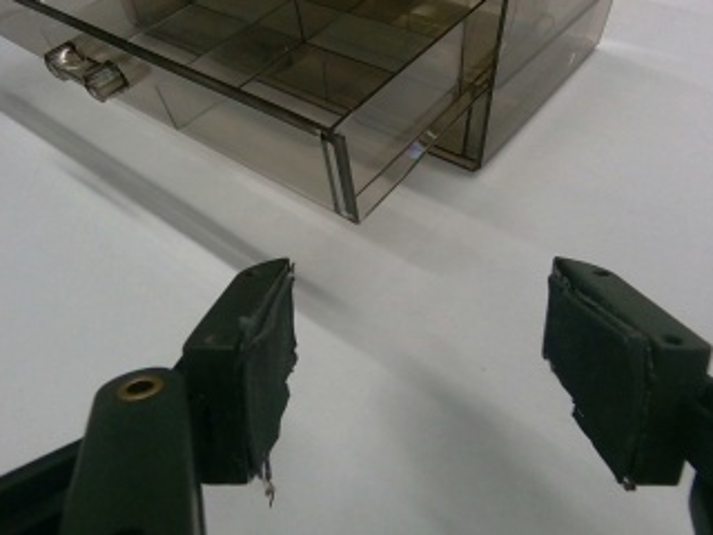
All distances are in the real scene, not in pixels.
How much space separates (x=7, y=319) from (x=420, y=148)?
5.68 inches

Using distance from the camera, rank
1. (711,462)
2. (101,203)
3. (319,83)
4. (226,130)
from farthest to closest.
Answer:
(319,83), (101,203), (226,130), (711,462)

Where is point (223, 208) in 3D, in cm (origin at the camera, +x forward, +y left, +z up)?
(19.0, 5.1, 2.3)

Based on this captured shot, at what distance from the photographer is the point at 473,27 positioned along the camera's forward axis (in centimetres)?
14.5

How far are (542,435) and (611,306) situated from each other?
6.4cm

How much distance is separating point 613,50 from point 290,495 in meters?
0.264

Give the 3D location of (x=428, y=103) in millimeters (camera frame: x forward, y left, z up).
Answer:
(142, -22, 48)

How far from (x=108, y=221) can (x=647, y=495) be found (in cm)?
19.6

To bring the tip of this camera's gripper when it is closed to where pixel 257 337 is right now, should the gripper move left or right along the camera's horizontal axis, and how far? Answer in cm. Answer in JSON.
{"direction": "left", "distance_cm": 2.9}

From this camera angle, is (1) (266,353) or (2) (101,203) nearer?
(1) (266,353)

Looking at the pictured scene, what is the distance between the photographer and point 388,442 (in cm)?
12.8

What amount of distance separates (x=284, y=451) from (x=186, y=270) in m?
0.075

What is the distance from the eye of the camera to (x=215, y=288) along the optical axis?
0.543 ft

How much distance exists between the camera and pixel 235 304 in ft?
0.259

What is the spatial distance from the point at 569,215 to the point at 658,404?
12.2cm

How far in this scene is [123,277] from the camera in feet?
0.561

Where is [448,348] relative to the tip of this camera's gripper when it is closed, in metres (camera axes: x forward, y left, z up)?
(0.032, -0.013, -0.018)

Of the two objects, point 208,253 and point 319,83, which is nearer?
point 208,253

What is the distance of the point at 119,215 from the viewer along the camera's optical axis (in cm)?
19.1

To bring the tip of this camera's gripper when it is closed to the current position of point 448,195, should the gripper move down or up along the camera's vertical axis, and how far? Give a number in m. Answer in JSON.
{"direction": "up", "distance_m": 0.034}

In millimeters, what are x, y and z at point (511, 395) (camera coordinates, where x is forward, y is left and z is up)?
(133, -43, -36)

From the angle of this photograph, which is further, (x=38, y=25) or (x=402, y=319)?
(x=38, y=25)

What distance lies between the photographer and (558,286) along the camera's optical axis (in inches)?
3.54

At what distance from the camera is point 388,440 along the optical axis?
12.9 centimetres

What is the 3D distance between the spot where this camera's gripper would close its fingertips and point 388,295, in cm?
4.7

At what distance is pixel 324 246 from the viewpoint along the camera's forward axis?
17.4 cm

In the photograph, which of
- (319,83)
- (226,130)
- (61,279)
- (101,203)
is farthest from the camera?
(319,83)
